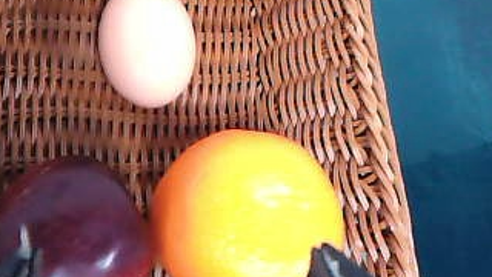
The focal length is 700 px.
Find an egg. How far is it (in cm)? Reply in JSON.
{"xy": [146, 37], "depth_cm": 29.7}
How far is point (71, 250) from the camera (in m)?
0.237
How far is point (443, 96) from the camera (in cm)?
39.8
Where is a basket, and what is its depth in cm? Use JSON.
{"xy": [9, 91], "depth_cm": 30.9}
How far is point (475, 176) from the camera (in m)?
0.387
